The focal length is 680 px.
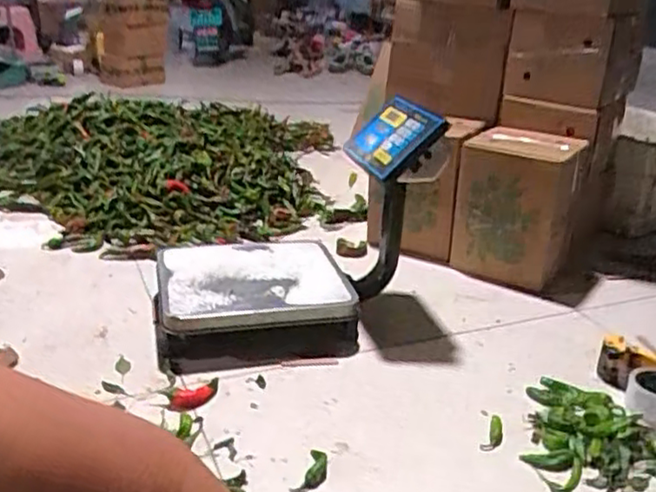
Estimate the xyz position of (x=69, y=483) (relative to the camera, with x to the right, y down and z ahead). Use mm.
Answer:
(-98, 90, 255)

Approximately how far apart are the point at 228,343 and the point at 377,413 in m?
0.291

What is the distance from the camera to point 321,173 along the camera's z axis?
211.4 centimetres

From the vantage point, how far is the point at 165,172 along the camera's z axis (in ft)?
6.088

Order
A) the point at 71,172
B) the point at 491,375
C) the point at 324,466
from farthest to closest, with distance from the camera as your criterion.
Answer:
the point at 71,172, the point at 491,375, the point at 324,466

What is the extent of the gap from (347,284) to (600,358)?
1.506 feet

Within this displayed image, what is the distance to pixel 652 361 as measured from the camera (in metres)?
1.086

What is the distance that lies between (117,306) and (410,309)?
61.7 centimetres

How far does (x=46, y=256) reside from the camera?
1.604 metres

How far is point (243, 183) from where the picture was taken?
1862mm

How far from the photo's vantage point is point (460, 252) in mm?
1522

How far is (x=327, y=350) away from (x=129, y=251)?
60.7 cm

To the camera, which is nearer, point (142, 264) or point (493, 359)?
point (493, 359)

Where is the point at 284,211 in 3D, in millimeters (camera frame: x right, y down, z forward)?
(-114, -91, 1787)

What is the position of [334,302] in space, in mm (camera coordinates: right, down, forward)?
(10, 98, 1181)

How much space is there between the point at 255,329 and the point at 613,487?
23.37 inches

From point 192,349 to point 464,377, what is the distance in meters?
0.462

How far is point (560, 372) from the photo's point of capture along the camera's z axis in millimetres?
1114

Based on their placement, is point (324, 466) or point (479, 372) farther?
point (479, 372)

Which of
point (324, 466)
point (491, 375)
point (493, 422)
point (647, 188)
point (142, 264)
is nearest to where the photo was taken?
point (324, 466)

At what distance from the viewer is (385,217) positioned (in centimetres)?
147.7

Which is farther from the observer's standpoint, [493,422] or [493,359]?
[493,359]

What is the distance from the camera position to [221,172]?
74.73 inches
